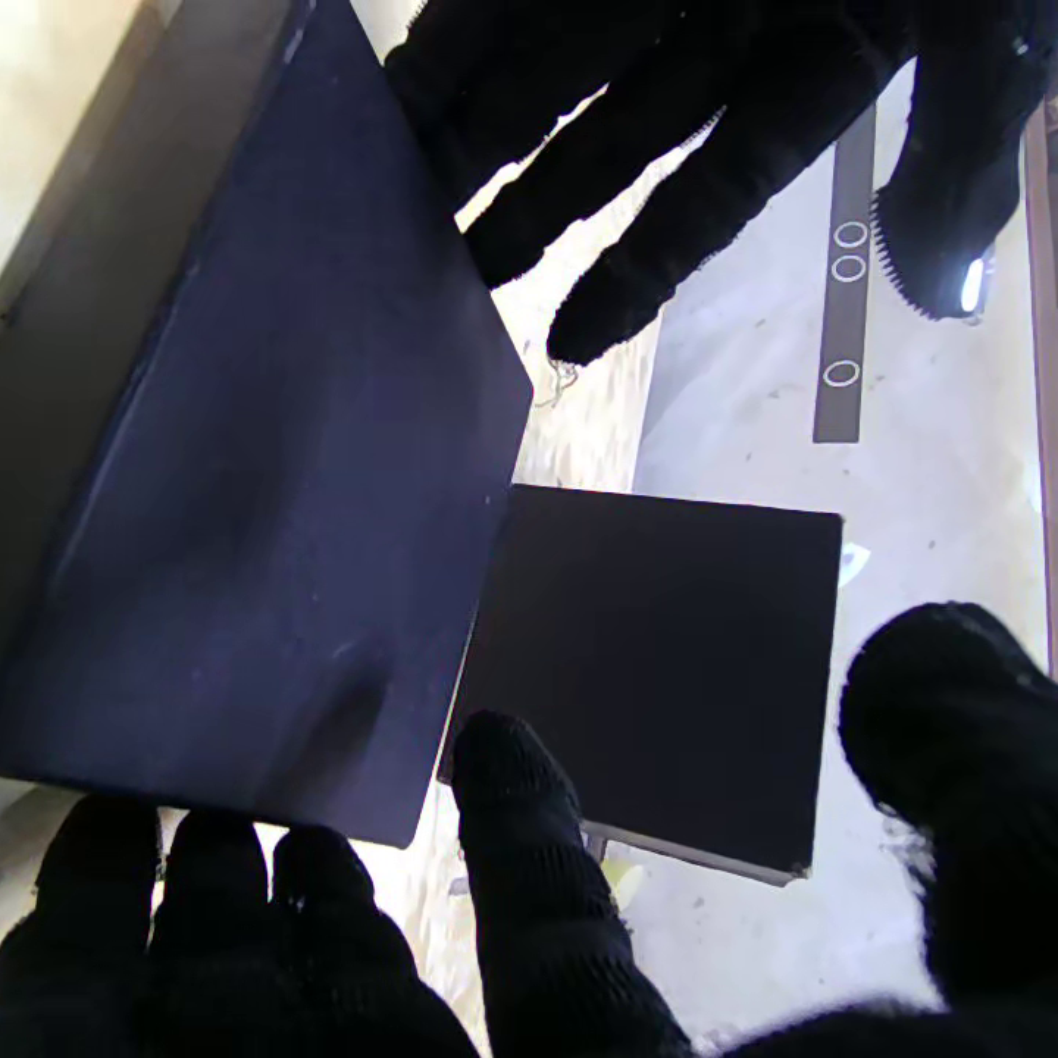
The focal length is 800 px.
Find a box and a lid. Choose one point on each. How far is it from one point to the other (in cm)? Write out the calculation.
Box: at (659, 663), depth ≈ 33.5 cm
Lid: at (262, 485), depth ≈ 11.8 cm
Difference across the image ≈ 13.5 cm
Depth difference = 33.5 - 11.8 = 21.7 cm
Distance = √(difference across the image² + depth difference²) = √(13.5² + 21.7²) = 25.6 cm
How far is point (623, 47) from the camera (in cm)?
17.8
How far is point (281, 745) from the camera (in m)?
0.129
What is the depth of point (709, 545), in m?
0.349
